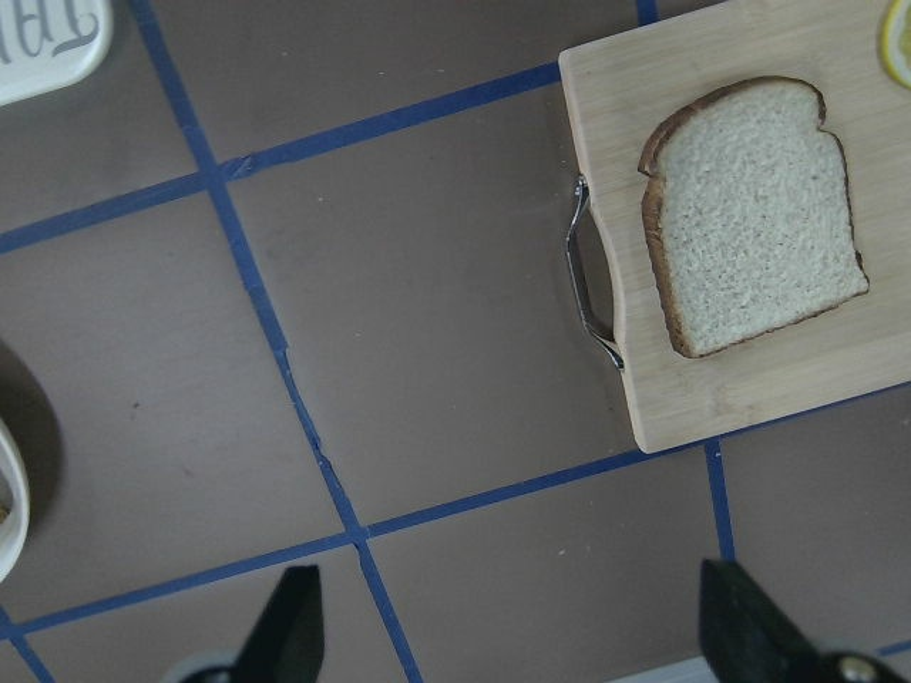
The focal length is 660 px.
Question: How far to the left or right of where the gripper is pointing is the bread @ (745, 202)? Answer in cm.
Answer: Roughly 13.6 centimetres to the right.

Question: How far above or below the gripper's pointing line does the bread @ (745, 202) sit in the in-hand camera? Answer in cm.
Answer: Nudge it 10.9 centimetres up.

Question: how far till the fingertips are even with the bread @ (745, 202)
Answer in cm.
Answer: 19.7 centimetres or so.

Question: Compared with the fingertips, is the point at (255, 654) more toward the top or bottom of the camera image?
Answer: The point at (255, 654) is nearer the bottom of the camera image than the fingertips.

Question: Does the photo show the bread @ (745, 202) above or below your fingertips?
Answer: In the photo, the bread @ (745, 202) is above the fingertips.

